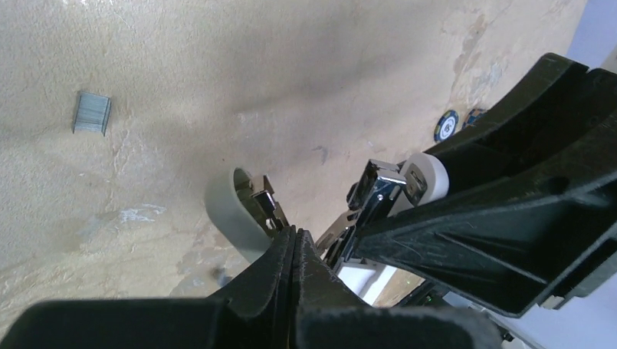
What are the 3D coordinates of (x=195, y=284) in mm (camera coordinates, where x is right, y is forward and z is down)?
(-84, 244, 82)

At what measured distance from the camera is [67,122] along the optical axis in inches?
6.02

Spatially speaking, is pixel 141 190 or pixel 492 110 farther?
pixel 141 190

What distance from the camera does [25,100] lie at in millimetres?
141

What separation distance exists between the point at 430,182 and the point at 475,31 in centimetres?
25.6

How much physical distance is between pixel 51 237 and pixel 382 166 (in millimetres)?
171

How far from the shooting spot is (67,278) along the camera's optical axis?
0.184m

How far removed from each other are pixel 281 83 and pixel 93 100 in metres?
0.105

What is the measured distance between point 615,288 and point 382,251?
701 millimetres

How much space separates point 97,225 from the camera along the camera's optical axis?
18.2cm

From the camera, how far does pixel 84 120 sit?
15.6 centimetres

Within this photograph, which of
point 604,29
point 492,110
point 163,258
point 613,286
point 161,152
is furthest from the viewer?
point 613,286

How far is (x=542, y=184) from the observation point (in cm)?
11.9

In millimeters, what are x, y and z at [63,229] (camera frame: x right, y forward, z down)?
(-128, 172, 29)

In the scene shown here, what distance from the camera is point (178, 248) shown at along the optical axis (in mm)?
222

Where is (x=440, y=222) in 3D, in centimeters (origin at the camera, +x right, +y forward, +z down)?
(5.4, 13.3, 1.9)

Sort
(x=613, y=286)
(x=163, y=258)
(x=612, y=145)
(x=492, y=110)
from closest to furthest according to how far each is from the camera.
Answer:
(x=612, y=145) < (x=492, y=110) < (x=163, y=258) < (x=613, y=286)

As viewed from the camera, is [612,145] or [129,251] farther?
[129,251]

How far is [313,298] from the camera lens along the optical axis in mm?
74

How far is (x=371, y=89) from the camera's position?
0.875 feet

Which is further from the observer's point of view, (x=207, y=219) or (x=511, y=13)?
(x=511, y=13)

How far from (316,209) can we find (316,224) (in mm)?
18

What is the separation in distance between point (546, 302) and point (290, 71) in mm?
185
